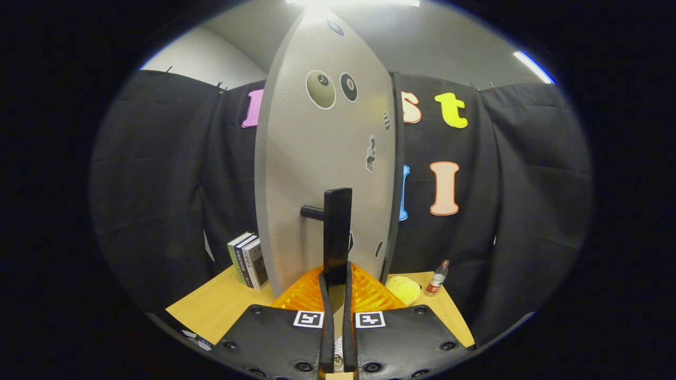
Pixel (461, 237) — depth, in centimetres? 60.1 centimetres
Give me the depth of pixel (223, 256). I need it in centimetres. 72.9 centimetres
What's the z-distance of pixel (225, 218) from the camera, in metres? 0.688 metres
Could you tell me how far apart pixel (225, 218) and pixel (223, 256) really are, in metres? 0.271 metres
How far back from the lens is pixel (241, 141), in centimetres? 62.2 centimetres
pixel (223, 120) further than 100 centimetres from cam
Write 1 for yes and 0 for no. 0
